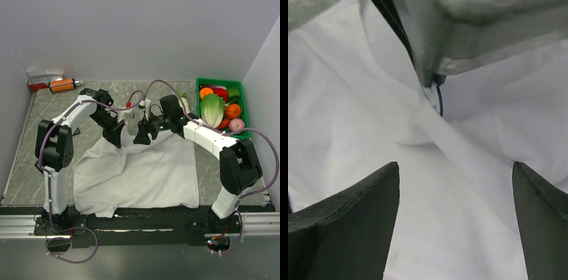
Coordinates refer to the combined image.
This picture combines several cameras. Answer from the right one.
1. What distance is the brooch at (x=438, y=100) from the camera at?
20.8 centimetres
2. Along the gripper's axis, how far is the garment at (x=467, y=239) ahead of the jaws?
2.2 centimetres
3. distance left right from fingers to the brooch at (x=438, y=100)?
1.4 centimetres to the left
